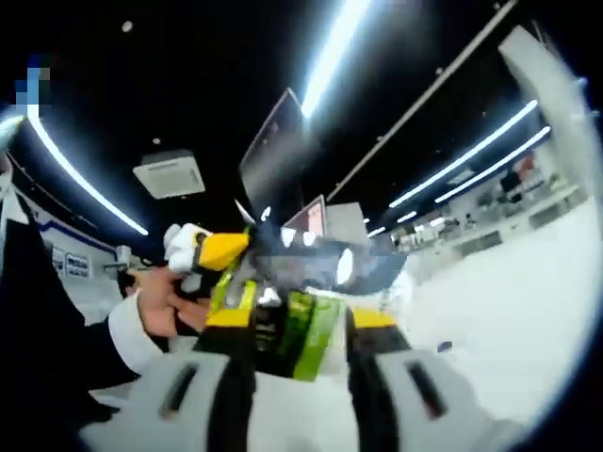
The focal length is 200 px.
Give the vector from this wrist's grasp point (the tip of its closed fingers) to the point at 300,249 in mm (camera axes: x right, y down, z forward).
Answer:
(-12, -38, 0)

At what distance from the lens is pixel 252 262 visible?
145mm

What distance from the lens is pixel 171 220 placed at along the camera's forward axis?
3.871m

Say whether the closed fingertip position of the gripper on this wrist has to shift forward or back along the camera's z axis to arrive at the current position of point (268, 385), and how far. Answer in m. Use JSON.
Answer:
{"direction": "forward", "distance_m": 0.086}

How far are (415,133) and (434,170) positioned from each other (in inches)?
73.28

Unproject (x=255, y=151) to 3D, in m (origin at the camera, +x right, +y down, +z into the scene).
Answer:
(-0.225, -0.363, 0.933)

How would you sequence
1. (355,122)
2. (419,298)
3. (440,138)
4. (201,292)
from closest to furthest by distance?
1. (201,292)
2. (419,298)
3. (355,122)
4. (440,138)

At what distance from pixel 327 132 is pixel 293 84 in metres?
1.084

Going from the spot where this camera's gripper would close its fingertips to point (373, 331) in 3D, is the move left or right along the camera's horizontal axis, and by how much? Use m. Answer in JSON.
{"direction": "right", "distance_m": 0.023}

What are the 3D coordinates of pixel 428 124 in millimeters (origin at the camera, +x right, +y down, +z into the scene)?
(2195, -1691, 2564)

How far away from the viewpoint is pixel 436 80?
60.99 inches

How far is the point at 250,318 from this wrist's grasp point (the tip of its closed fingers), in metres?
0.050

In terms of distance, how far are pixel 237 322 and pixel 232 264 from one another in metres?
0.069

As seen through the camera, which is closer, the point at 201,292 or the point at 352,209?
the point at 201,292

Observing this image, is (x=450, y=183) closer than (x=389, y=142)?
No

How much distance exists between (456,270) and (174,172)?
9.969ft

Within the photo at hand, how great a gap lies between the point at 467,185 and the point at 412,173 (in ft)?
5.604

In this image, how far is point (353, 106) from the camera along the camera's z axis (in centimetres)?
218.8

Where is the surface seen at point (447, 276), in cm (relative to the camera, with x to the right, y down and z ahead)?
(54.6, 20.0, 56.9)

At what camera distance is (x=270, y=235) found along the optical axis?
0.480 ft

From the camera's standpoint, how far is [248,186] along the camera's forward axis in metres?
1.079

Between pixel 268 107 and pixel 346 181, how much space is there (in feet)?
8.776

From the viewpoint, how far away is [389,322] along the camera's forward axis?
0.084 metres

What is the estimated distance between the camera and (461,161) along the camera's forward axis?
131.49 inches

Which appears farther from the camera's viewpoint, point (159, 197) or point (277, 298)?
point (159, 197)

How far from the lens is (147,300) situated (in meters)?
0.181

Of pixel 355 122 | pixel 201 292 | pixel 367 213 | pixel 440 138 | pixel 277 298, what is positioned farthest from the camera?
pixel 367 213
